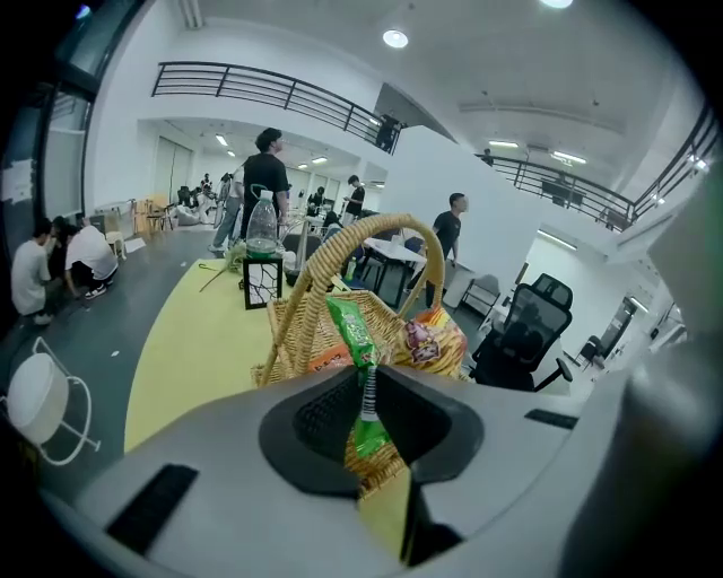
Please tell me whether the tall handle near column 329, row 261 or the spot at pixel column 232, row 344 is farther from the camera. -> The spot at pixel column 232, row 344 is further.
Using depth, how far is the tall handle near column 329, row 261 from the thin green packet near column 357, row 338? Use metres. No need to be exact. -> ~0.05 metres
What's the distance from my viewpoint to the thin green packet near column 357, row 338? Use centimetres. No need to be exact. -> Its depth is about 11 centimetres.
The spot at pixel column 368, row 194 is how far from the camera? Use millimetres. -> About 5253 millimetres from the camera.
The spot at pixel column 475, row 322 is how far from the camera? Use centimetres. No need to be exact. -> The camera is 249 centimetres from the spot at pixel column 475, row 322.
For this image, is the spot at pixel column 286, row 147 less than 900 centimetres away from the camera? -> yep
